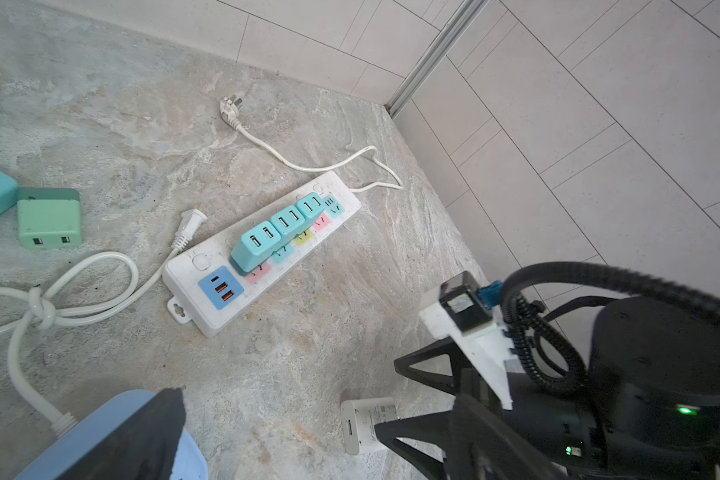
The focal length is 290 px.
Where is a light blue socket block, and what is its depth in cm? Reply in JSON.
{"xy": [258, 243], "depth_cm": 28.2}
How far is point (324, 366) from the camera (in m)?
0.330
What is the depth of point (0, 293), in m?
0.215
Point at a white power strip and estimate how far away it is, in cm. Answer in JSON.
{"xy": [206, 257], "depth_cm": 29.2}
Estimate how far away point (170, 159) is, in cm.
36.5
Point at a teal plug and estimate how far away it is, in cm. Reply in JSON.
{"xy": [310, 206], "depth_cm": 34.3}
